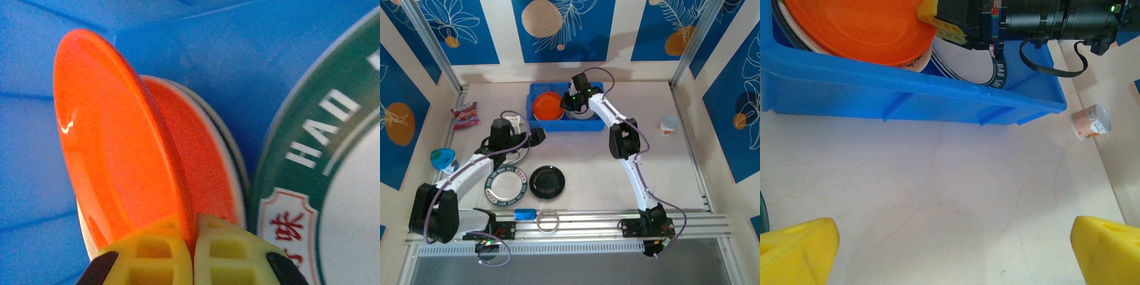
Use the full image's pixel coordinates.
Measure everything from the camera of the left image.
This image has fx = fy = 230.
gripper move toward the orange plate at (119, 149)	4.5 cm to the left, 0.3 cm up, 5.9 cm forward
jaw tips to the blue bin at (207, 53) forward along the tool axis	7.9 cm
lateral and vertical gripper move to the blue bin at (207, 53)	0.9 cm to the right, 5.7 cm up
